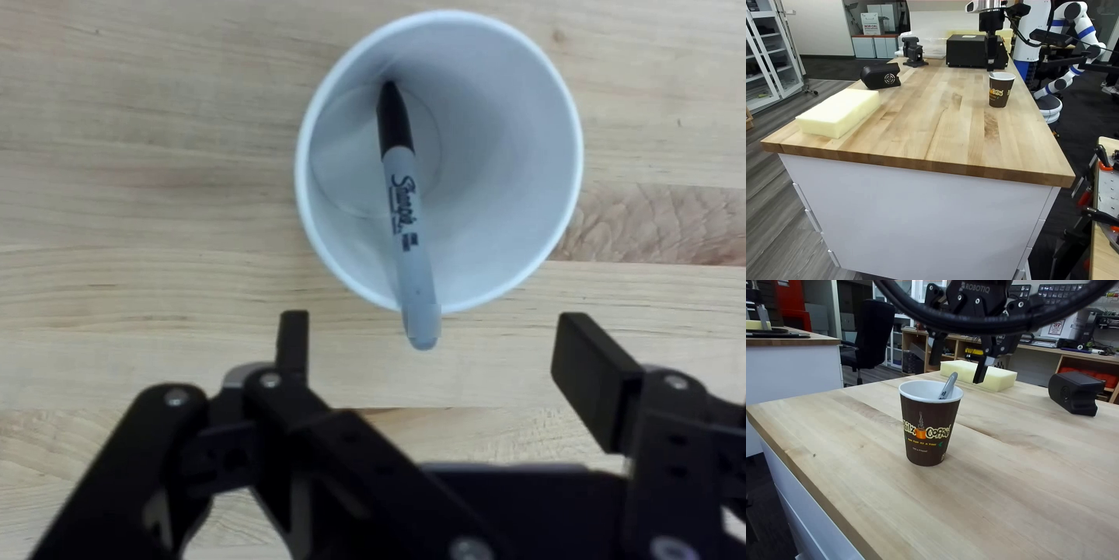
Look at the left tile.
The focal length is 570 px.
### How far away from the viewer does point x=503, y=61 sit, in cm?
17.9 cm

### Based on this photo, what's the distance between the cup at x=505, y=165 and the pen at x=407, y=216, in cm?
4.9 cm

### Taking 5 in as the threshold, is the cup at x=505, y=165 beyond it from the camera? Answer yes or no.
yes

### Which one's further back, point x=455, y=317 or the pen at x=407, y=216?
point x=455, y=317

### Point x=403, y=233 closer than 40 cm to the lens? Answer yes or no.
yes

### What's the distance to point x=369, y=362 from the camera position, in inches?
12.1 in

